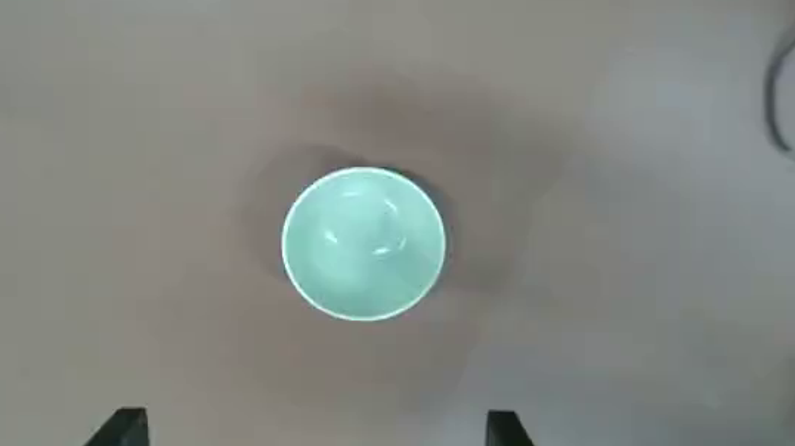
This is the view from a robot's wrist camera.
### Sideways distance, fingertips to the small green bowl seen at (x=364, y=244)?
0.5 in to the right

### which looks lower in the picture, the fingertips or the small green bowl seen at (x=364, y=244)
the fingertips

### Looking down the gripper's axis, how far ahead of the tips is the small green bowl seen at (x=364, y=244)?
approximately 12.0 in

